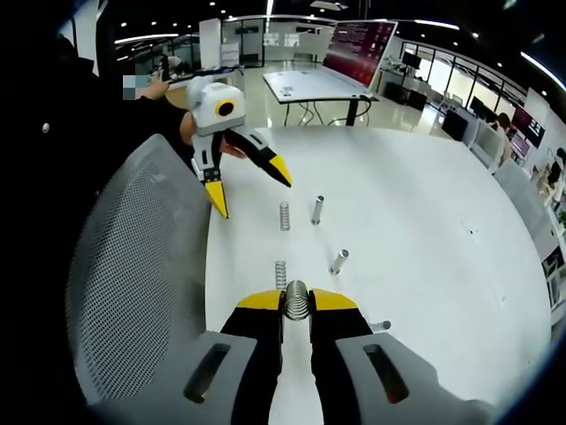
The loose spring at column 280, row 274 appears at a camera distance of 26.0 centimeters.
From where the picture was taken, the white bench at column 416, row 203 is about 36.2 centimeters away.
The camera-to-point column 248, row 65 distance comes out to 391.6 centimeters.
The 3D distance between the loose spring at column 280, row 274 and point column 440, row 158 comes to 70.4 centimeters.
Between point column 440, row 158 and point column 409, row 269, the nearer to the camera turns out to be point column 409, row 269.
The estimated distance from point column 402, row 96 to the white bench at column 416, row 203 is 493.4 centimeters.
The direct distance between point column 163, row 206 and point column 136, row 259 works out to 9.8 centimeters.
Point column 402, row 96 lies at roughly 346.3 centimeters from the camera.
